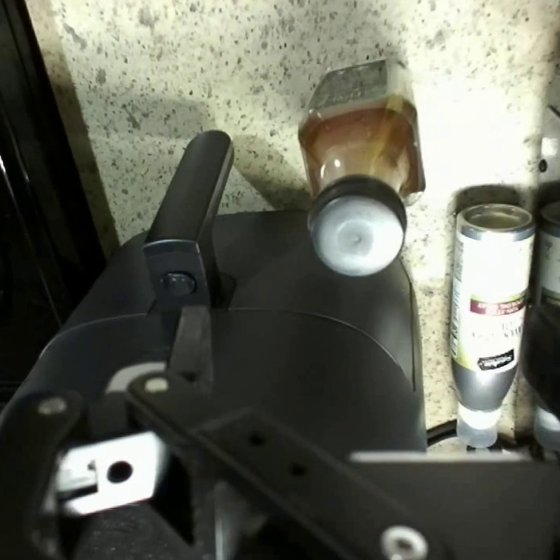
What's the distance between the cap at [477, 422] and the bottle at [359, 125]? 32.1 cm.
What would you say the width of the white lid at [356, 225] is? 3.8 cm.
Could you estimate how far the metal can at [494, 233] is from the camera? 40.2 cm.
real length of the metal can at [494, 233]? 13.1 cm.
